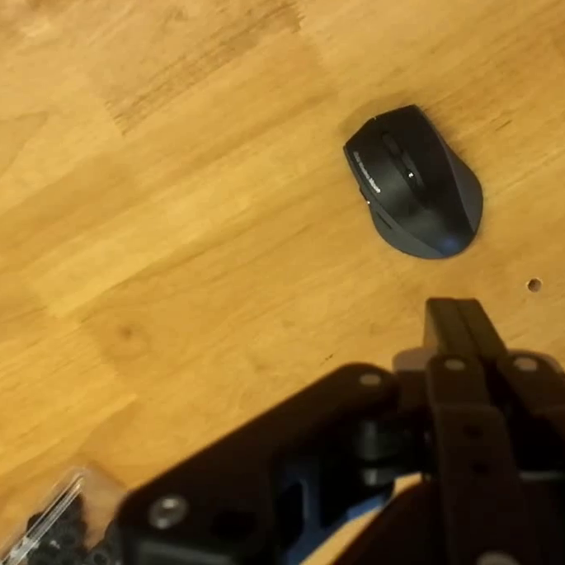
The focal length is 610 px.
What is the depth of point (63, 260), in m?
0.404
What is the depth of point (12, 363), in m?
0.422
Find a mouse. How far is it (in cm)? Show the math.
Location: (416, 188)
Edge pixels: (387, 112), (449, 257)
Size in pixels = √((449 - 387)² + (257 - 112)²) = 158 px
Physical size ≈ 10.1 cm
Depth = focal length × physical size / size in pixels = 610 × 10.1 / 158 = 39.0 cm
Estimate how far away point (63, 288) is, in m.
0.410
